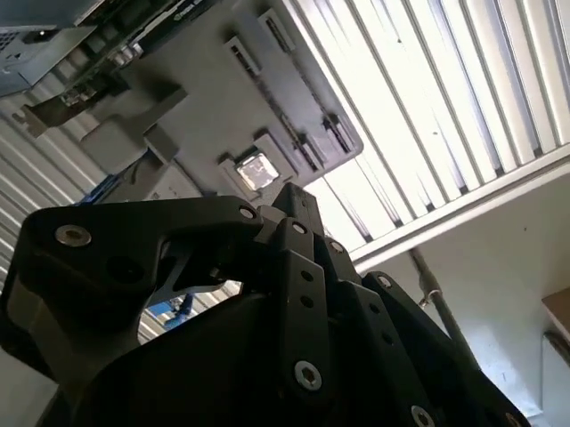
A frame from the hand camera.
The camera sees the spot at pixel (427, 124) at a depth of 35.2 cm.
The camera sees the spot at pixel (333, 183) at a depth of 38.8 cm.
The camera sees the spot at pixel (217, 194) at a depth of 38.5 cm.
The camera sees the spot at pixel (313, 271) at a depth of 9.4 cm.
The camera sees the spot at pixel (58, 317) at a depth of 6.6 cm.
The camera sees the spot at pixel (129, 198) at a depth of 27.8 cm.
